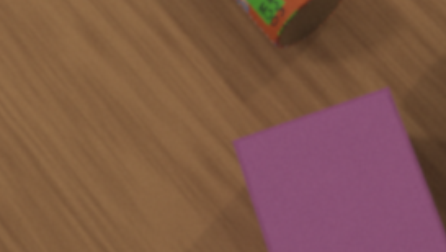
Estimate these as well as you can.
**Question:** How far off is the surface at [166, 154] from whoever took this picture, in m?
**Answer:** 0.228 m

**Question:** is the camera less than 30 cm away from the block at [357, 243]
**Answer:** Yes

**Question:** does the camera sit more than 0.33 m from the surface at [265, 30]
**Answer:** No

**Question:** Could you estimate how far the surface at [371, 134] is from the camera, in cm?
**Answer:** 17.3 cm

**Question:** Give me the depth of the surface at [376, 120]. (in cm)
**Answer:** 17.4 cm

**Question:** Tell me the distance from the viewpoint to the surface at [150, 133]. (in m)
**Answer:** 0.230 m

